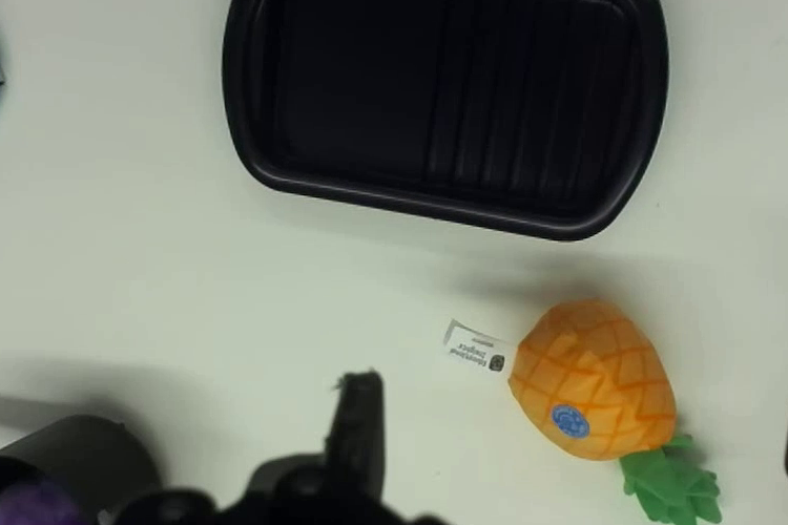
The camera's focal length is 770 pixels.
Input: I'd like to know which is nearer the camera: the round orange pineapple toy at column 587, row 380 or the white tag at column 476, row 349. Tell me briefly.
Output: I'd say the round orange pineapple toy.
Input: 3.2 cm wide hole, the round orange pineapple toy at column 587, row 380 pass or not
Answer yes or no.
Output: no
